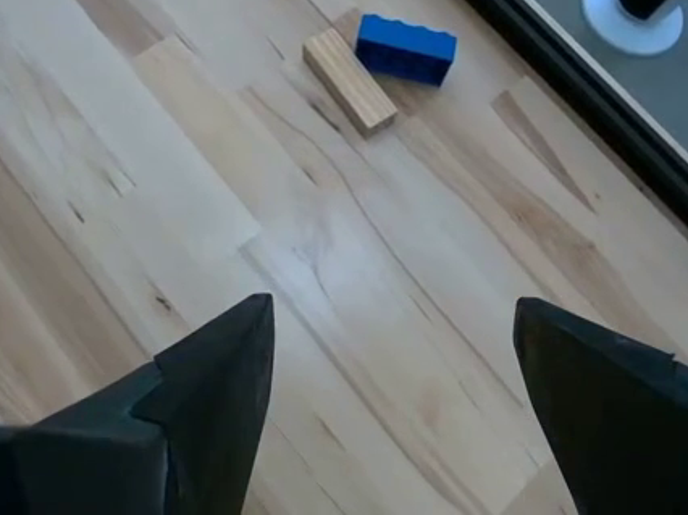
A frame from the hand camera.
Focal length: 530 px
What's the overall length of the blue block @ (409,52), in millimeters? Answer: ~63 millimeters
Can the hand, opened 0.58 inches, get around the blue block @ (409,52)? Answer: no
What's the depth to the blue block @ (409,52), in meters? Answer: ~0.339 meters
